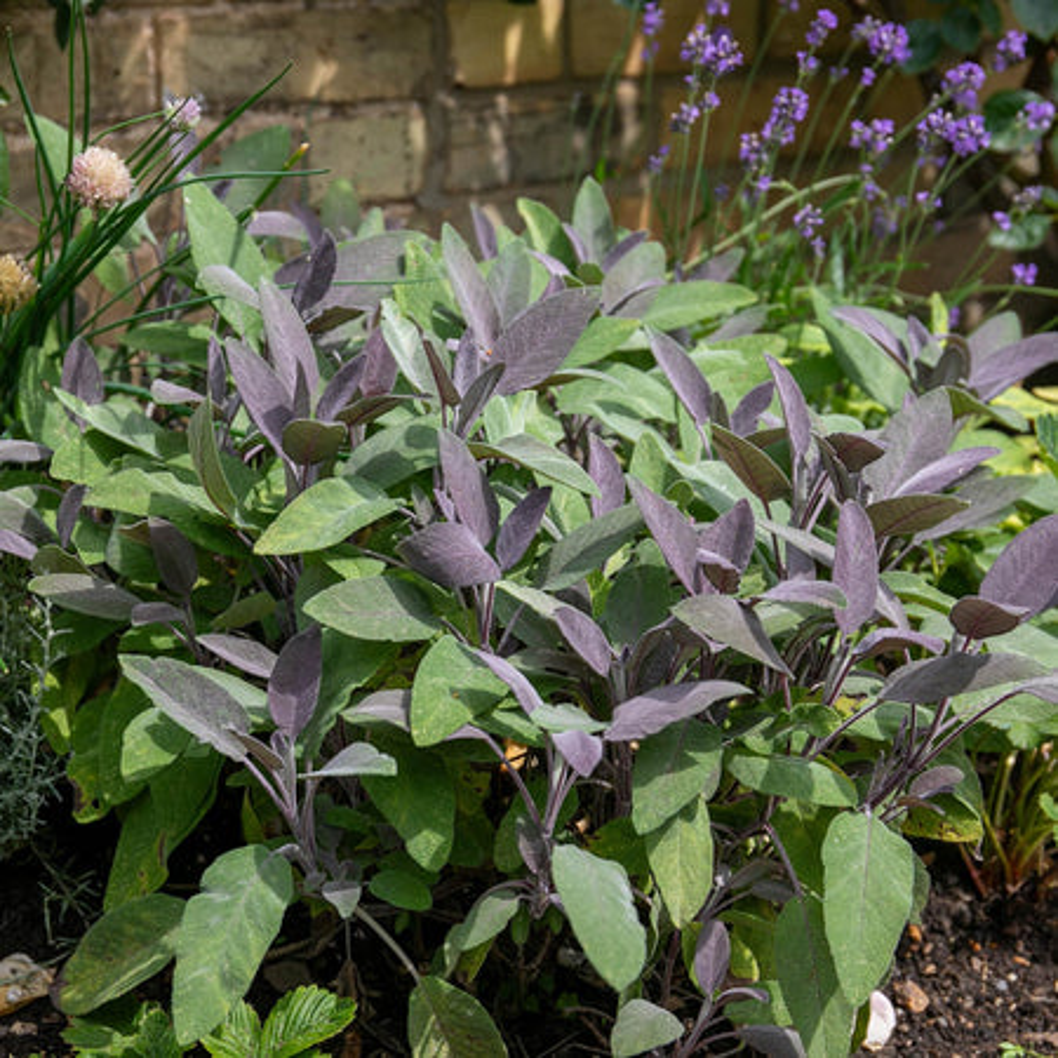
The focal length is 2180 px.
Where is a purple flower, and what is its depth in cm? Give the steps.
Location: (953, 132)
Edges: (918, 132), (990, 137)
Span in pixels = sqrt((990 - 918)^2 + (137 - 132)^2) = 72 px
Real span: about 4.3 cm
Distance from the camera = focal length * real span / span in pixels = 2180 * 4.3 / 72 = 130.2 cm
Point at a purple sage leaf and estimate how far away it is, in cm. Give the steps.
Location: (958, 675)
Edges: (882, 687), (1045, 666)
Span in pixels = sqrt((1045 - 882)^2 + (687 - 666)^2) = 164 px
Real span: about 6.3 cm
Distance from the camera = focal length * real span / span in pixels = 2180 * 6.3 / 164 = 83.7 cm
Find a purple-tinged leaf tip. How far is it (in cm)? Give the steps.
Location: (854, 567)
Edges: (854, 501), (856, 631)
Span in pixels = sqrt((856 - 854)^2 + (631 - 501)^2) = 130 px
Real span: about 5.0 cm
Distance from the camera = focal length * real span / span in pixels = 2180 * 5.0 / 130 = 83.8 cm
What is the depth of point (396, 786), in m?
0.87
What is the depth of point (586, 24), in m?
1.51
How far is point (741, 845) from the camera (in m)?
0.94
